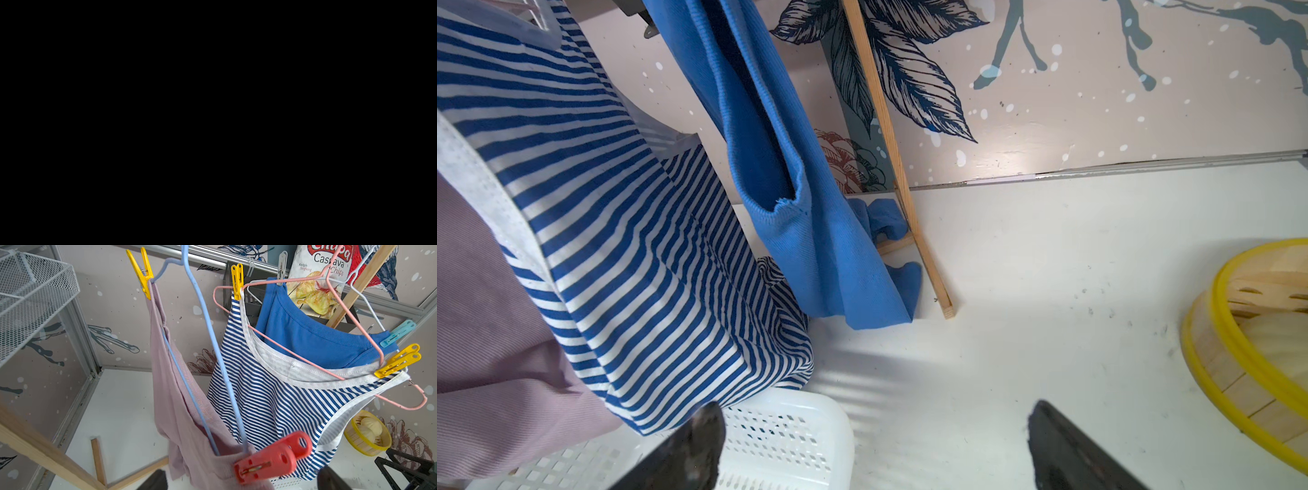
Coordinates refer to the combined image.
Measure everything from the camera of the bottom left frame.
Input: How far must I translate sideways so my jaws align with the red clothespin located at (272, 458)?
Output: 1.7 cm right
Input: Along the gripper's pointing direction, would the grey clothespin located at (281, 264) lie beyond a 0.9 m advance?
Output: no
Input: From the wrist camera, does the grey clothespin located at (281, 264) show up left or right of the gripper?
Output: right
